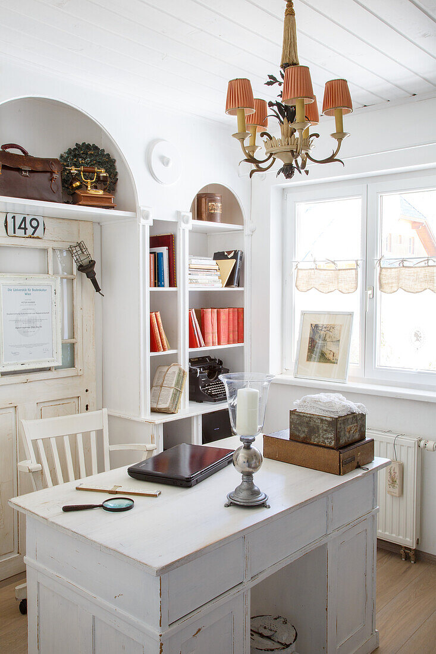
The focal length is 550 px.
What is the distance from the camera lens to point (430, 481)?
3.15m

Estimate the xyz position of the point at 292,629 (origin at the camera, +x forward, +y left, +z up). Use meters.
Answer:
(2.14, -0.29, -1.19)

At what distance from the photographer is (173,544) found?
5.00ft

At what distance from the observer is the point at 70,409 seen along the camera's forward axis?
3.29 meters

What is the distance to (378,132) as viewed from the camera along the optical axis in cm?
327

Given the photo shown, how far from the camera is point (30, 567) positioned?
1.83 metres

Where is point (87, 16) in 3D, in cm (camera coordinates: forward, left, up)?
(217, 52, 124)

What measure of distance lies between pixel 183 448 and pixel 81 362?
1.24 metres

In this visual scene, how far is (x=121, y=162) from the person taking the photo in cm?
318

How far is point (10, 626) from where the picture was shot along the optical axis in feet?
8.27

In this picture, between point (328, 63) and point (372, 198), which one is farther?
point (372, 198)

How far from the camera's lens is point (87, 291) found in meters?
3.35

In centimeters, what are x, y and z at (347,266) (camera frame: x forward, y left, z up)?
(362, -86, 40)

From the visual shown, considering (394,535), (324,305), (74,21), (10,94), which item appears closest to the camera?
(74,21)

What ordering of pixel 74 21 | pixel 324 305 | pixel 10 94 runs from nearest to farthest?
pixel 74 21
pixel 10 94
pixel 324 305

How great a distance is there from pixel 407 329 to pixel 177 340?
4.71ft

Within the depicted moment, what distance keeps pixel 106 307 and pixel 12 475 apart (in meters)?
1.11

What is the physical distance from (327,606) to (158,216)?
88.8 inches

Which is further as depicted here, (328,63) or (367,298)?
(367,298)

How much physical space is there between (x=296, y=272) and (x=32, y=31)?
88.8 inches

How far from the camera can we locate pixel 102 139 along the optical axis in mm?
3260

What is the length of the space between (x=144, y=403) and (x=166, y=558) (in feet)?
6.03

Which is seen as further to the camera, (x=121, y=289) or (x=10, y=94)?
(x=121, y=289)
